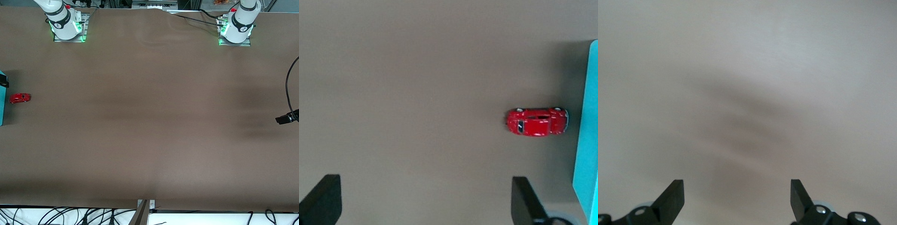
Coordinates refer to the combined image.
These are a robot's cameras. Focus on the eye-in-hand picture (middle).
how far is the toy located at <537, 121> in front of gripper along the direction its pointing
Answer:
0.337 m from the fingertips.
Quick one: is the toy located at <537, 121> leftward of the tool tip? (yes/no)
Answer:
No
